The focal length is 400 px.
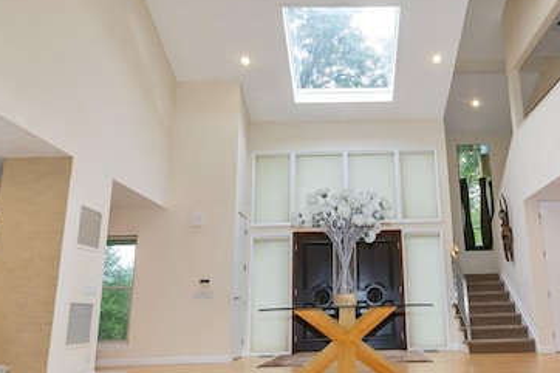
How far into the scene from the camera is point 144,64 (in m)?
6.55

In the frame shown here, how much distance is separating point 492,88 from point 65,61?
7.71 m

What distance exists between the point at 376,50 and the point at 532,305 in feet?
16.6

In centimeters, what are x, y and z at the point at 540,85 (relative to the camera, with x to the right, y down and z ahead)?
(510, -197, 726)

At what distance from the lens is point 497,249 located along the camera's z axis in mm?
7592

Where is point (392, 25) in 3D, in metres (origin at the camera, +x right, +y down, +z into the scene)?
(1.94, -2.69, 6.77)

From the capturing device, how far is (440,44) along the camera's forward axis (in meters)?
6.67

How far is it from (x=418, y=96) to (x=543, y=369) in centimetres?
526

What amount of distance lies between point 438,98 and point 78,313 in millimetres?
6655

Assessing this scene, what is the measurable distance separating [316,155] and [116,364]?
489 centimetres

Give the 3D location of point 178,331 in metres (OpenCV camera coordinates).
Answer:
(-1.52, 2.30, 6.49)

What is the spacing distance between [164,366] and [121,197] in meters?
2.57

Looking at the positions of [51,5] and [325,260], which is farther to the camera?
[325,260]

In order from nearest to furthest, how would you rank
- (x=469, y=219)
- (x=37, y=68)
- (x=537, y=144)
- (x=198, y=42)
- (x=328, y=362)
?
(x=328, y=362), (x=37, y=68), (x=537, y=144), (x=198, y=42), (x=469, y=219)

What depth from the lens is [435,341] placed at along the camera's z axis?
654 centimetres

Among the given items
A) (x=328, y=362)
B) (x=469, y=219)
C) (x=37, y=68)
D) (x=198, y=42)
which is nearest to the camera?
(x=328, y=362)

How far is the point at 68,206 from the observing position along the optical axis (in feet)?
15.0

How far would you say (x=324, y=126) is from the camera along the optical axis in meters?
8.18

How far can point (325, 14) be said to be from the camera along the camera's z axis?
684 cm

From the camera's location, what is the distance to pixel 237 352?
21.6ft

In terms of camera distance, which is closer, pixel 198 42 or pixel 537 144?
pixel 537 144

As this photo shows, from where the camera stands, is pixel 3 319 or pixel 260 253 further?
pixel 260 253

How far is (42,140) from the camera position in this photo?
427 cm
